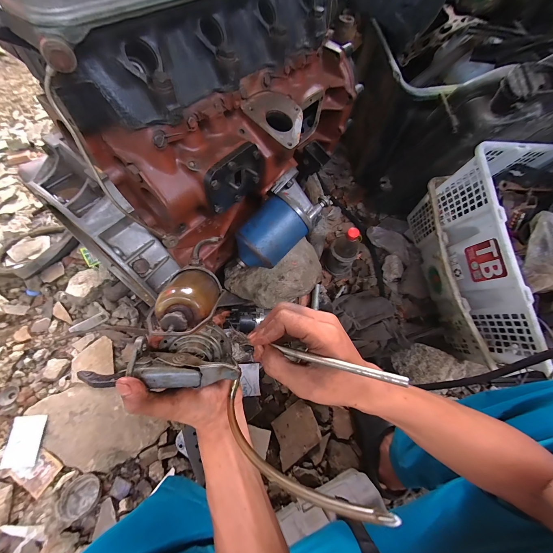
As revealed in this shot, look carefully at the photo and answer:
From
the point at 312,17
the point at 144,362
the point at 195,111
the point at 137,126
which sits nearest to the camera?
the point at 144,362

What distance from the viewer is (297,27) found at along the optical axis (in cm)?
42.6

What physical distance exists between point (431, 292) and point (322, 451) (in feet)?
1.642

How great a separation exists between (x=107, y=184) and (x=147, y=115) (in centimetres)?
12.1

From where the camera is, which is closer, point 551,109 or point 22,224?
point 551,109

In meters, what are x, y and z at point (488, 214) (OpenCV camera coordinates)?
(0.422, -0.122, 0.502)

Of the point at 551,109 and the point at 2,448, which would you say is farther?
the point at 2,448

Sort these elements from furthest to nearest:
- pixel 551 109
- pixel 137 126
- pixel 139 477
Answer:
pixel 139 477
pixel 551 109
pixel 137 126

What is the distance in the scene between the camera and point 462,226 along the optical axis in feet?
1.892

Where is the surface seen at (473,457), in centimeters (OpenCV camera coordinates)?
(20.4, 18.7, 26.1)

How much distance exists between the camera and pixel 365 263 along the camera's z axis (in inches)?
32.23

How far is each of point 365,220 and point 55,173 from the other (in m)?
0.807

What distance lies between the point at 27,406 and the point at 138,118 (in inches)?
29.53

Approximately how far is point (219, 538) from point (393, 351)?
534 millimetres

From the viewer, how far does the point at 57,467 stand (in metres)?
0.571

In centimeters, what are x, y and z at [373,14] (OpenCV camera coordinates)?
(25.4, -68.9, 66.3)

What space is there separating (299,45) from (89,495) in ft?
3.261

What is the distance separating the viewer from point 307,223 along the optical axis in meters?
0.504

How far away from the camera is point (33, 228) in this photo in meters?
0.799

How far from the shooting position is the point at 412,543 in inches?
13.00

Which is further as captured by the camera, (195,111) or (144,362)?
(195,111)

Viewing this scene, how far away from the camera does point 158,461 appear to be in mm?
580

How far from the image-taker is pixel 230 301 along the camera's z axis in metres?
0.688
